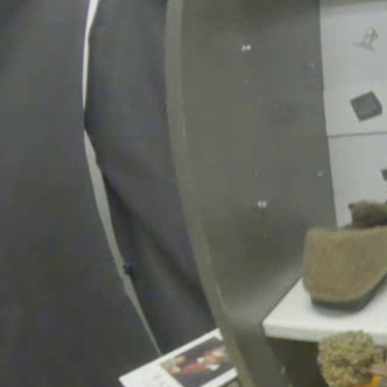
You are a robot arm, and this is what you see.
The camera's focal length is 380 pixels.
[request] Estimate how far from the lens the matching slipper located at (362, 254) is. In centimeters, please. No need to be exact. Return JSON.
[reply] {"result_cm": 28}
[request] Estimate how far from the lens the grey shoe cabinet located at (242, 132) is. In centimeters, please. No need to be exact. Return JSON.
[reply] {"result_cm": 33}
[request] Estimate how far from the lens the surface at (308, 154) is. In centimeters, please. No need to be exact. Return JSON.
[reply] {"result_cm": 44}
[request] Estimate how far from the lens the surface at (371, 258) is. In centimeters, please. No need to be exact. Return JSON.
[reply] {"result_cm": 29}
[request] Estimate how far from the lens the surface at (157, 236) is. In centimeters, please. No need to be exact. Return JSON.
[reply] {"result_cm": 94}
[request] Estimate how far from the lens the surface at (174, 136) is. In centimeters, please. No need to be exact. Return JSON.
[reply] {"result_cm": 28}
